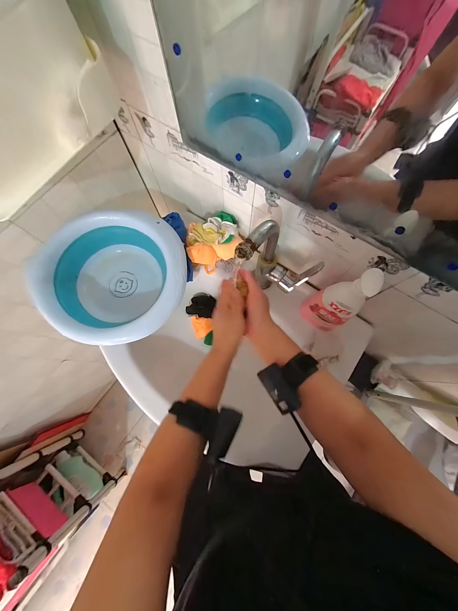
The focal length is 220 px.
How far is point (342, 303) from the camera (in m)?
0.397
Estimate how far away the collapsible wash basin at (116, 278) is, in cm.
50.0
